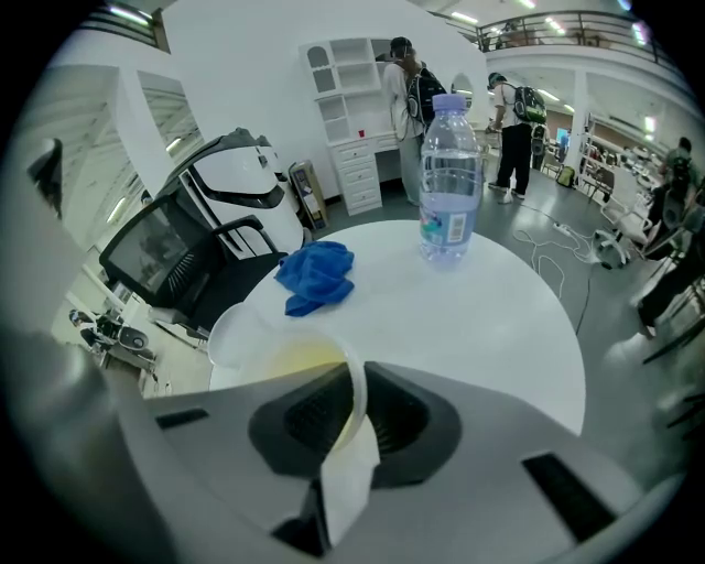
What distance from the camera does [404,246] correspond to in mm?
262

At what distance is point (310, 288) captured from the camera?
20.2 centimetres

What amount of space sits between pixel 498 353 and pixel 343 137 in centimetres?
213.1

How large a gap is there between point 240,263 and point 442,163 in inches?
38.61

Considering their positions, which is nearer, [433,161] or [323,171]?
[433,161]

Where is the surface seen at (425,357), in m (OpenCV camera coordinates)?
(0.065, 0.076, 0.149)

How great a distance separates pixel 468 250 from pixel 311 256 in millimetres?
231

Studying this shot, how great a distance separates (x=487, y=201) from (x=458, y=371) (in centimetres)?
221.0

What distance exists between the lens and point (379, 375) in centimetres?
8.7

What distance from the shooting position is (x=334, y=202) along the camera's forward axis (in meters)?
2.12

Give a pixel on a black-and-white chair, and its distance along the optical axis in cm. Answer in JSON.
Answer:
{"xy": [209, 242], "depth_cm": 70.5}

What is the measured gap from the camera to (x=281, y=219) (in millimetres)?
929

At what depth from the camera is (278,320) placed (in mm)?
222

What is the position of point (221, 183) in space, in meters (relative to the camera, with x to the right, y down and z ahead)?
(-0.691, -0.491, 0.620)

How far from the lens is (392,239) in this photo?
0.28m

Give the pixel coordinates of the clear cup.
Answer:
[234,331]

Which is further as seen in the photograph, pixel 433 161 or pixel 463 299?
pixel 463 299

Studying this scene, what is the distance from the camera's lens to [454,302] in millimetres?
179

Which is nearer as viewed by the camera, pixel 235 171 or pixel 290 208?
pixel 235 171
